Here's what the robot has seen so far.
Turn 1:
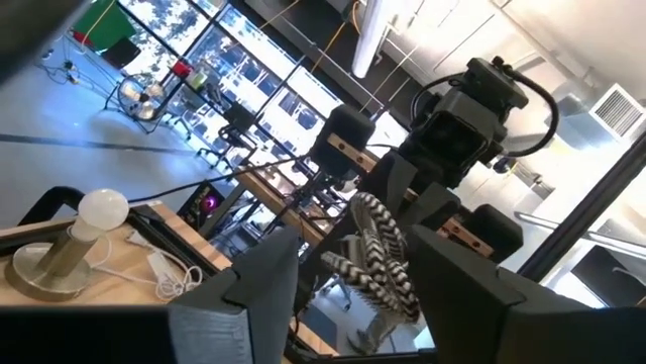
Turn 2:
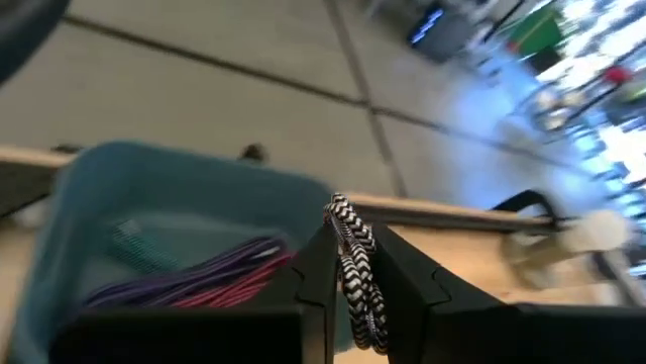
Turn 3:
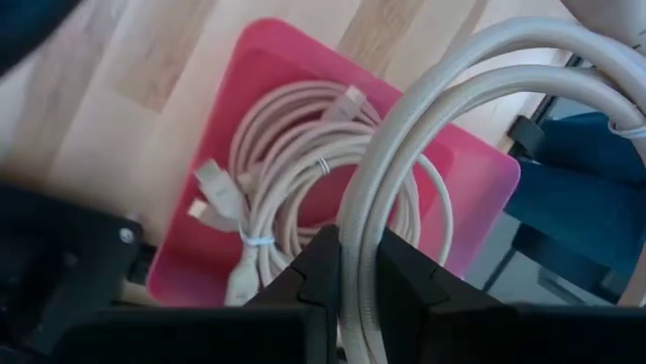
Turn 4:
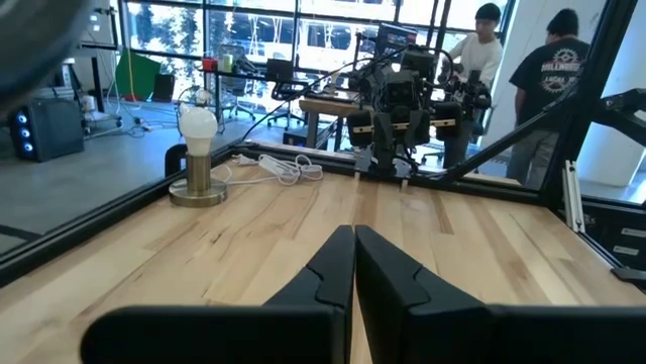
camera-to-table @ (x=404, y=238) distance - 0.51 m
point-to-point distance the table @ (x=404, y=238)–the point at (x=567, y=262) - 0.25 m
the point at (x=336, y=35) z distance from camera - 4.34 m
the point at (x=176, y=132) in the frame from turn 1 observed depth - 4.77 m
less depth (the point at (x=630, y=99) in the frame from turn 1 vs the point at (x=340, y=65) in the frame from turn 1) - The point at (x=630, y=99) in the frame from turn 1
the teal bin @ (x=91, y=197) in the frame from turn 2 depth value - 0.23 m
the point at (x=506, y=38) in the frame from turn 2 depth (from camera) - 4.55 m
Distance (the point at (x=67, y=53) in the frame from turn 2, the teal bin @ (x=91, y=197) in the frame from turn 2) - 1.59 m
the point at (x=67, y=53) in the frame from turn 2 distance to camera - 1.38 m
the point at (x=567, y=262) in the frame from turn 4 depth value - 0.49 m
